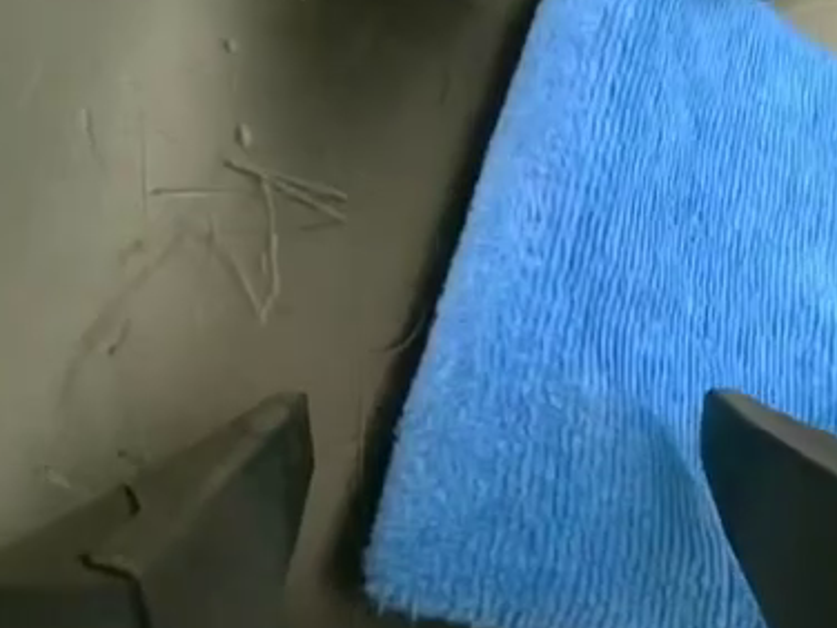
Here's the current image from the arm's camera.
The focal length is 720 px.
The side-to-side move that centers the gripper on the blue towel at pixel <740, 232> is 47 mm to the right.
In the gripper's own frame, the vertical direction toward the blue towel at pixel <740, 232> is up.
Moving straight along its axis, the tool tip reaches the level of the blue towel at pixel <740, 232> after 39 mm.
